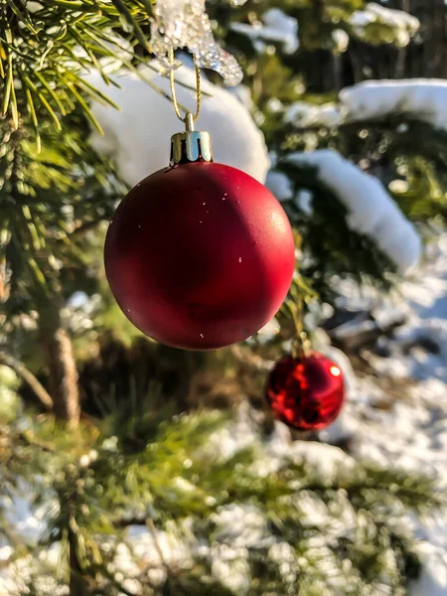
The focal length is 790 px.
Please tell me the depth of the gold ornament cap seen at column 191, row 145 as seen from the camera.
A. 46.1 cm
B. 26.2 cm
C. 81.0 cm

B. 26.2 cm

Ignore everything else; how wide is the red christmas ornament seen at column 200, row 250?
A. 5.8 cm
B. 3.7 cm
C. 13.9 cm
D. 8.9 cm

A. 5.8 cm

open gripper how much for the gold ornament cap seen at column 191, row 145?
A. 1.4 cm
B. 2.4 cm

A. 1.4 cm

